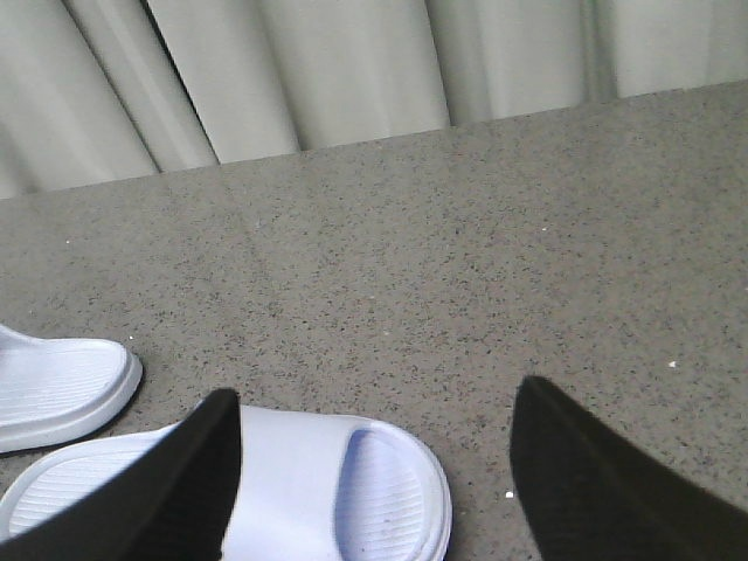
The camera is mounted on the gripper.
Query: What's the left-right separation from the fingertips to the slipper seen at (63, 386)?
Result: I'd say 20.2 centimeters left.
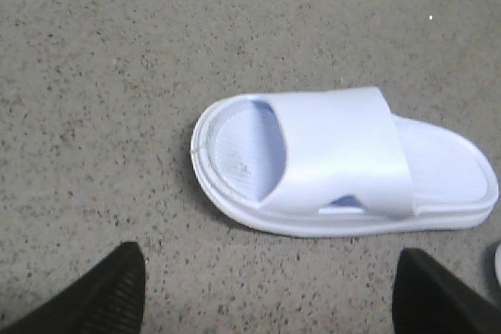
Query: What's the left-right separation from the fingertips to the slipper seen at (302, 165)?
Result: I'd say 1.8 centimeters right.
